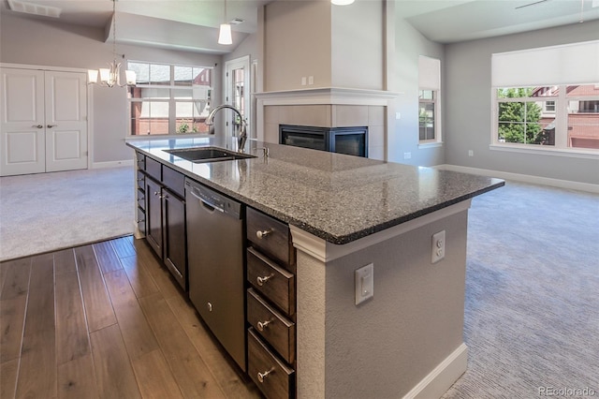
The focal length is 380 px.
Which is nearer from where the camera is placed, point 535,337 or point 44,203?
point 535,337

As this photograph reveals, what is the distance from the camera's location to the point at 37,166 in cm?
711

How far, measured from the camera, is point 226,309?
167 cm

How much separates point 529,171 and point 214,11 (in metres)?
5.88

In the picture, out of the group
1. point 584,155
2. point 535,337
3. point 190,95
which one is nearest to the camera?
point 535,337

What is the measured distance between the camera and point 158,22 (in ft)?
22.8

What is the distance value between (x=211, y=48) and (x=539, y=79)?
252 inches

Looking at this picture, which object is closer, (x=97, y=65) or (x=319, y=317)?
(x=319, y=317)

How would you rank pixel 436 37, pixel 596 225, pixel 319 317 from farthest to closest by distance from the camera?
pixel 436 37 → pixel 596 225 → pixel 319 317

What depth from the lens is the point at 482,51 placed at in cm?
691

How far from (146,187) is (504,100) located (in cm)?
648

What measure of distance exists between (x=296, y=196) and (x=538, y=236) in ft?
11.0

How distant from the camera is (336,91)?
4.74 meters

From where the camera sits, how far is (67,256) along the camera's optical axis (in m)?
3.12

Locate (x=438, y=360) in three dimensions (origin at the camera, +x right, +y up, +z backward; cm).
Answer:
(60, -69, -161)

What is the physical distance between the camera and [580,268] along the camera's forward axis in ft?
9.55

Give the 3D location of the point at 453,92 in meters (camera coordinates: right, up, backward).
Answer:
(3.07, 2.14, -7.49)

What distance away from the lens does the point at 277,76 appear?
5781mm

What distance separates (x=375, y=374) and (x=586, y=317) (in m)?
1.69

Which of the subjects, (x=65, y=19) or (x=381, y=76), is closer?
(x=381, y=76)

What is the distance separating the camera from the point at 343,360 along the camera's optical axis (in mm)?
1178

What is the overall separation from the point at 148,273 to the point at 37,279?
29.4 inches

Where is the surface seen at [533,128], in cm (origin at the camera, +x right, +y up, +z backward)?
(408, 123, -656)
